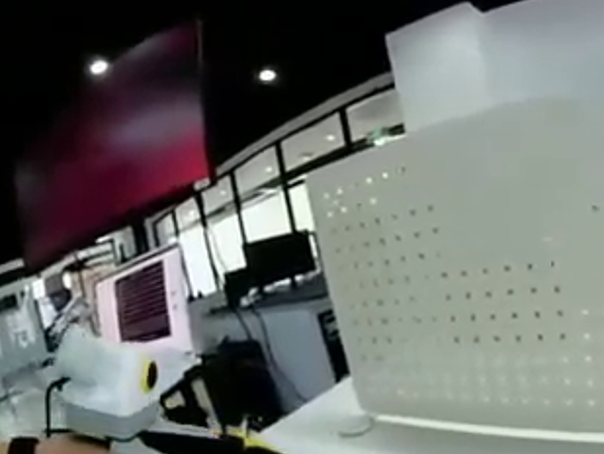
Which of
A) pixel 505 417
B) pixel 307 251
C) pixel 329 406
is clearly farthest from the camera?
pixel 307 251

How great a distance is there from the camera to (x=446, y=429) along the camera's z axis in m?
0.462

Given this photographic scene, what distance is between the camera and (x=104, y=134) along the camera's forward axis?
78.7 centimetres

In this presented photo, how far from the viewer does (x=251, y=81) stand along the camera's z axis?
4.229 meters

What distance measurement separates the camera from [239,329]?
2800 mm

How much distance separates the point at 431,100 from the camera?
275.3cm

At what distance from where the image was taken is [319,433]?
568mm

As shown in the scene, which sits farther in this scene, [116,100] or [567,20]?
[567,20]

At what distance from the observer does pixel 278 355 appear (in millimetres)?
2545

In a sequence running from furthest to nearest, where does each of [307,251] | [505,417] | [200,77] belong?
1. [307,251]
2. [200,77]
3. [505,417]

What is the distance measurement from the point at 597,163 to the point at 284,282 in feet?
9.540

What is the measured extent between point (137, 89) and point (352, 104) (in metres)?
3.612

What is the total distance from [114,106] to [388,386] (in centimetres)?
75.1

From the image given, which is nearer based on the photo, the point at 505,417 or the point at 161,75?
the point at 505,417

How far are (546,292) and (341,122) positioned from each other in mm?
4089

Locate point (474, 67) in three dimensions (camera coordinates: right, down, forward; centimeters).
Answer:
(105.4, -113.6, 250.2)

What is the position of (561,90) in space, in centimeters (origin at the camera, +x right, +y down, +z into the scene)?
(161.2, -101.8, 228.3)

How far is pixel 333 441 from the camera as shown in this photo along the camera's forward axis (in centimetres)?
53.2

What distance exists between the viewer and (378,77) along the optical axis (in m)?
3.876

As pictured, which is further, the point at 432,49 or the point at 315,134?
the point at 315,134

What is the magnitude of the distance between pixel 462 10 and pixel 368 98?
1533mm

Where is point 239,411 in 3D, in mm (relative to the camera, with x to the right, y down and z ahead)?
(-484, 1211, 2623)

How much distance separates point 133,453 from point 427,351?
367 millimetres
